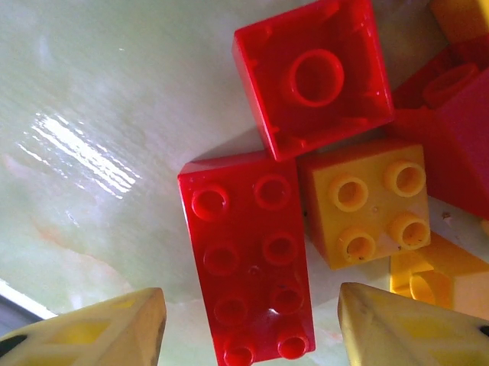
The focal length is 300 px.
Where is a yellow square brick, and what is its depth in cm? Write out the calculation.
Pixel: (367, 202)
Edges: (309, 216), (426, 187)
Apparent size = sqrt((426 - 309)^2 + (216 - 187)^2) = 121 px
Actual size ≈ 3.3 cm
Depth = focal length * actual size / apparent size = 300 * 3.3 / 121 = 8.2 cm
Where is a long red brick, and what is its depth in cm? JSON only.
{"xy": [248, 255], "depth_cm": 8.5}
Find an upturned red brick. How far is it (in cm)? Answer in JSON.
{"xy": [313, 76], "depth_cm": 7.5}
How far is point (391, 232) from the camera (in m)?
0.084
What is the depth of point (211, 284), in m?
0.087
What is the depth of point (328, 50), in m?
0.075
